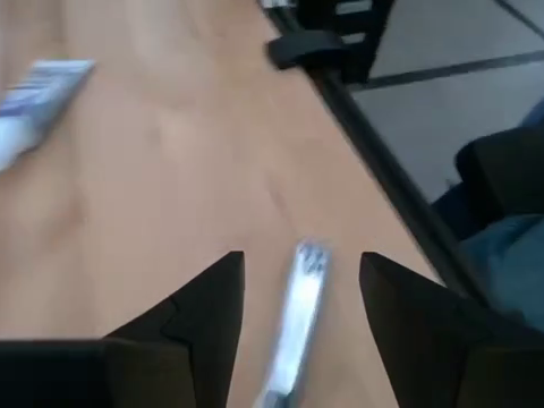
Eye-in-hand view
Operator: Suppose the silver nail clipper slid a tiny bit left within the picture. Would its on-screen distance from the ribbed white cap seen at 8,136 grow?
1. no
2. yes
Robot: 1
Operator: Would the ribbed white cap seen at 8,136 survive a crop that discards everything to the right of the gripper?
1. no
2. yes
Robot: 2
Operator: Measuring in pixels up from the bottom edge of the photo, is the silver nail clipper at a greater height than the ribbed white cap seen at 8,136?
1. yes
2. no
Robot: 2
